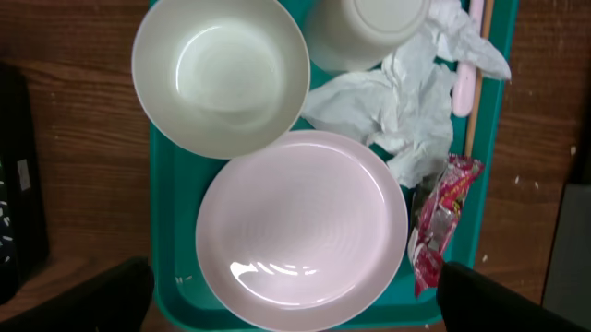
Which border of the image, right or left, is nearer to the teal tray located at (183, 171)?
left
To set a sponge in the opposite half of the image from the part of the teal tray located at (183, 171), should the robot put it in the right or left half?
right
